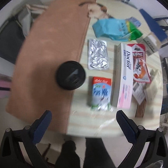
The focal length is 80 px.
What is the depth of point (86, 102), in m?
0.24
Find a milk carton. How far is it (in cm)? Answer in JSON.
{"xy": [100, 92], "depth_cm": 21.4}
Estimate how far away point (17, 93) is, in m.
0.23
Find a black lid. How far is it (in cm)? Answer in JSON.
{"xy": [71, 74], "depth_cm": 23.3}
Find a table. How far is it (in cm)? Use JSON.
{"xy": [93, 124], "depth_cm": 23.4}
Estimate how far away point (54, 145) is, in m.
0.87
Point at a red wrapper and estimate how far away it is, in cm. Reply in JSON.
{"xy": [140, 64], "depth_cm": 24.4}
